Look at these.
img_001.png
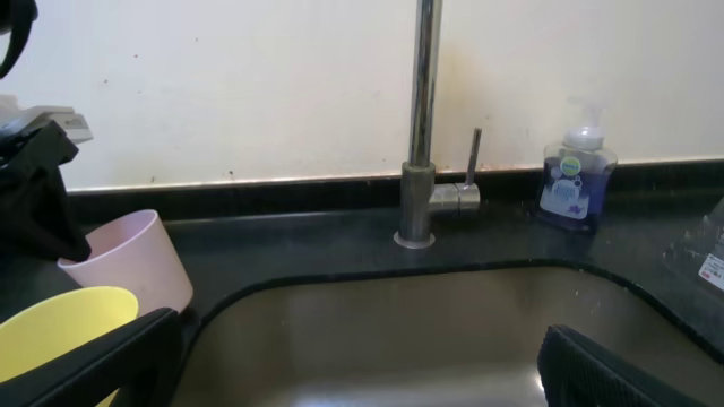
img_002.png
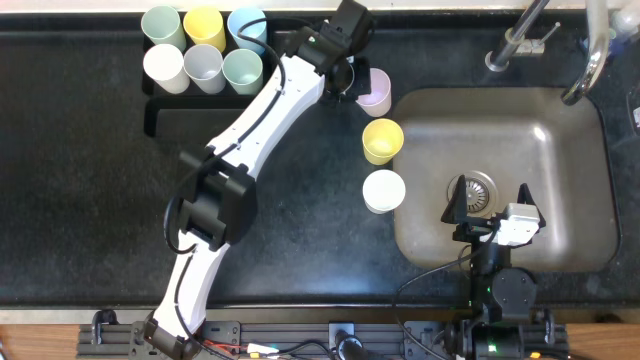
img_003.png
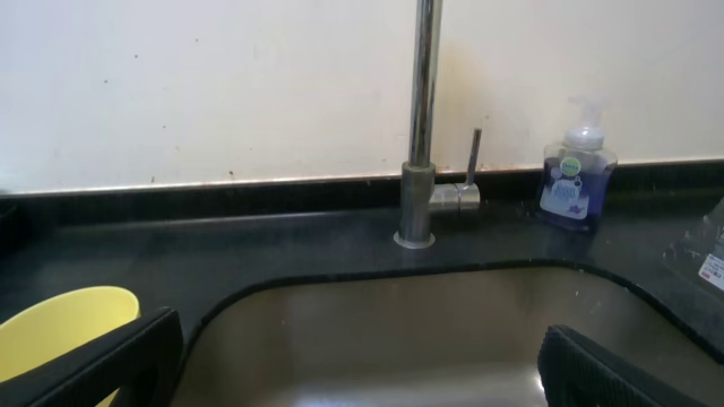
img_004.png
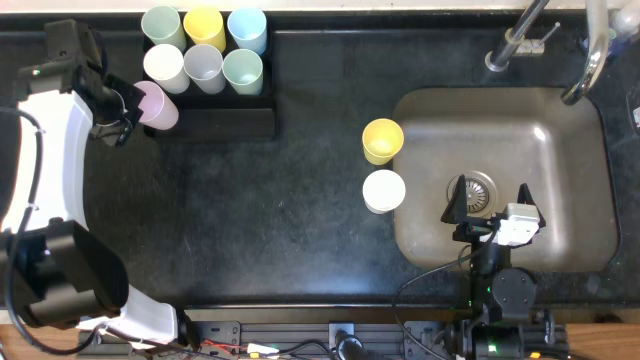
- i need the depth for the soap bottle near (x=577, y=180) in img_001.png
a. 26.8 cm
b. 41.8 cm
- b
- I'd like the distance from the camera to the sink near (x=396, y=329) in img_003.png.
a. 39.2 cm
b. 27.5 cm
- a
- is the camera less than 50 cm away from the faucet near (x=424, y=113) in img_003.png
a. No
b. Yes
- b
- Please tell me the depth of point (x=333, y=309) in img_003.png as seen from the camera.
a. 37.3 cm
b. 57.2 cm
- a
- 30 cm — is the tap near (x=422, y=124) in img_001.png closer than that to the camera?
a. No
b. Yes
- a
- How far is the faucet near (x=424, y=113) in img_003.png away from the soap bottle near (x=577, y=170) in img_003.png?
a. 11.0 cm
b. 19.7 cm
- b
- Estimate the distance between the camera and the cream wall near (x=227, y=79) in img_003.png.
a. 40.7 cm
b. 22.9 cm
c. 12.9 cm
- a
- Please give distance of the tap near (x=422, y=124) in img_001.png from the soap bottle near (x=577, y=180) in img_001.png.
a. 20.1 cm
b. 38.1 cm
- a
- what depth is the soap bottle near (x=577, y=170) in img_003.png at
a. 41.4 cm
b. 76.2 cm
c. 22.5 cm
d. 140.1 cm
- a
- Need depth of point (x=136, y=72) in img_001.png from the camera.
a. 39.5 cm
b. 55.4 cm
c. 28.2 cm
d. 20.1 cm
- a
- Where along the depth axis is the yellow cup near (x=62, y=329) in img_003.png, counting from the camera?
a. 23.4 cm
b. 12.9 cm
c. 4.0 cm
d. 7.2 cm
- a
